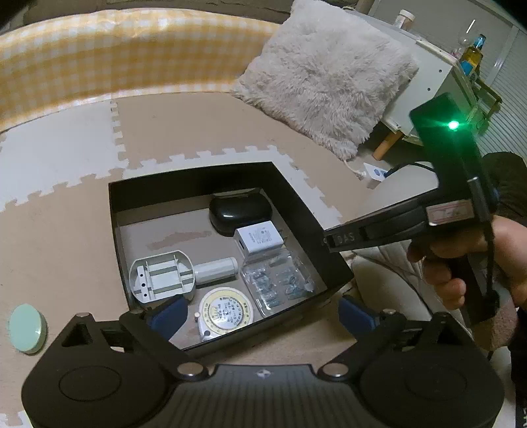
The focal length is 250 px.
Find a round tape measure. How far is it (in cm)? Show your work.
Pixel: (225, 311)
Endpoints: (197, 319), (249, 300)
Apparent size = sqrt((249 - 197)^2 + (319 - 300)^2) = 55 px
Physical size ≈ 5.2 cm
Distance = focal length * physical size / apparent size = 250 * 5.2 / 55 = 23.6 cm
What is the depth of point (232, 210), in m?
0.284
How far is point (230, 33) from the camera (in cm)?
42.1
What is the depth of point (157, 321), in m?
0.099
